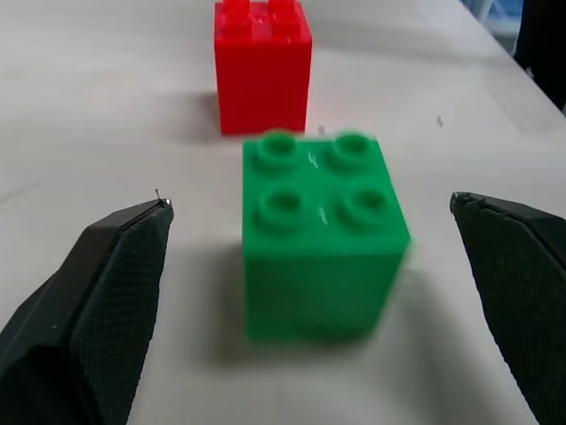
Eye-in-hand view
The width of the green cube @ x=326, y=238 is 3.1 cm.
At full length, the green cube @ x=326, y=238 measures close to 4.7 cm.
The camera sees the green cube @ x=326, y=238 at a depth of 7.9 cm.
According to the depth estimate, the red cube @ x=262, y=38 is 12.9 cm from the camera.
